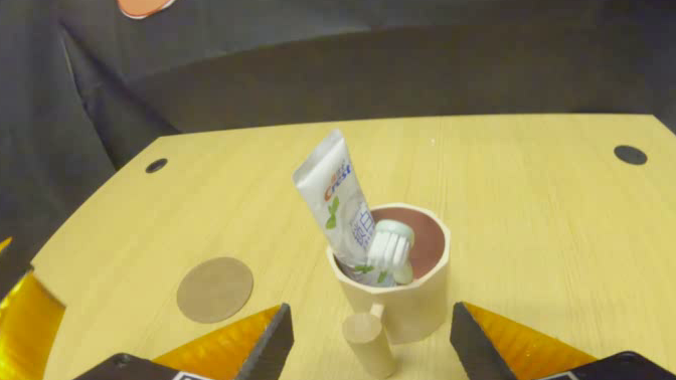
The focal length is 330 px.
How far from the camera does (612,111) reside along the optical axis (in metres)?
0.393

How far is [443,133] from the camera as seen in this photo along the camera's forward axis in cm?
48.5

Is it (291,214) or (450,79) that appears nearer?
(291,214)

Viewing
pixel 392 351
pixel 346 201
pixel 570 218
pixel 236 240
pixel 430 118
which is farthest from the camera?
pixel 430 118

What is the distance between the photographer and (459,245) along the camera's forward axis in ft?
0.981

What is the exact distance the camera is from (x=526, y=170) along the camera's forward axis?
361 millimetres

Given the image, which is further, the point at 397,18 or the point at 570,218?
the point at 397,18

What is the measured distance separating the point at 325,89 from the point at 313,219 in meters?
0.294

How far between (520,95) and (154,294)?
2.044 ft

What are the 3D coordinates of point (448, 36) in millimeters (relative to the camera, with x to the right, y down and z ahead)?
(161, -261, 411)

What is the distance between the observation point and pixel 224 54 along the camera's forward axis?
1.785 ft

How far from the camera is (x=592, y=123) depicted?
0.402m

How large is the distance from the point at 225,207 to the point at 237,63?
31.7 cm

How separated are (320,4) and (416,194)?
37.0 centimetres

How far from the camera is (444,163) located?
41.8cm

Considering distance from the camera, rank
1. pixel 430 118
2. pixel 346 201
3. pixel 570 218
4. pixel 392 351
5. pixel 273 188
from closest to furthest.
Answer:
pixel 346 201, pixel 392 351, pixel 570 218, pixel 273 188, pixel 430 118

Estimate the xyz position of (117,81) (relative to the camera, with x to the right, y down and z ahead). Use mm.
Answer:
(-626, -319, 689)

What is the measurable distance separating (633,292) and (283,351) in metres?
0.294

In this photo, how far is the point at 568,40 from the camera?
0.339 meters

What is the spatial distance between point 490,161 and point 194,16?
62.0 centimetres

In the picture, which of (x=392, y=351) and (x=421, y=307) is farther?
(x=392, y=351)

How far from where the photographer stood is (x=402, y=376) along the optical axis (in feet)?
0.672

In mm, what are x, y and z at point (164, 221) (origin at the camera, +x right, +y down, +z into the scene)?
(-268, 58, 442)
